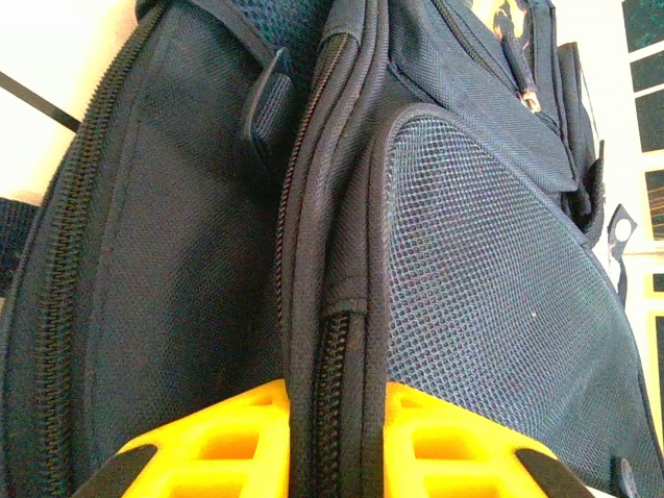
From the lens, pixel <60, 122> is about 11.9 centimetres away.
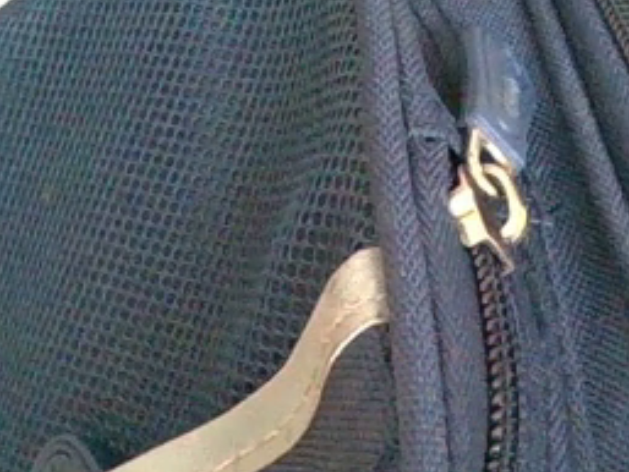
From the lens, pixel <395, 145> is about 11.0 centimetres away.
